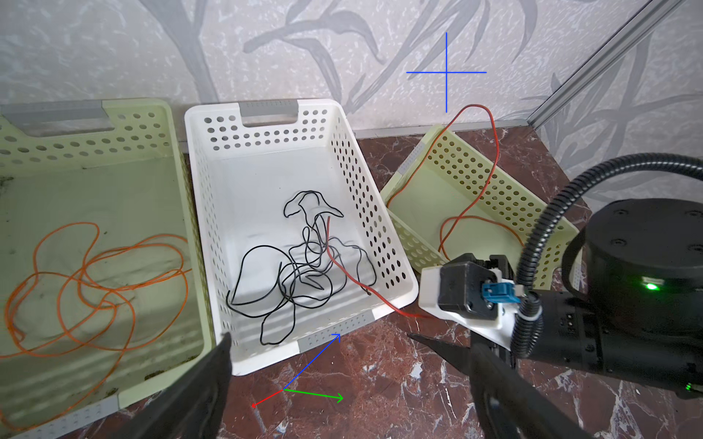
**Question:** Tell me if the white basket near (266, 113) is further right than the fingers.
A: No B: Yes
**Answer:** A

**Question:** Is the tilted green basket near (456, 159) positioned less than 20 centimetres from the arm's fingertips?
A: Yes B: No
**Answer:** B

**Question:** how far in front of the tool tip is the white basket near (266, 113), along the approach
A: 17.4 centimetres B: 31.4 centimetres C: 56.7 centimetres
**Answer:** B

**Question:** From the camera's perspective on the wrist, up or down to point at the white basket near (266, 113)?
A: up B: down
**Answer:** A

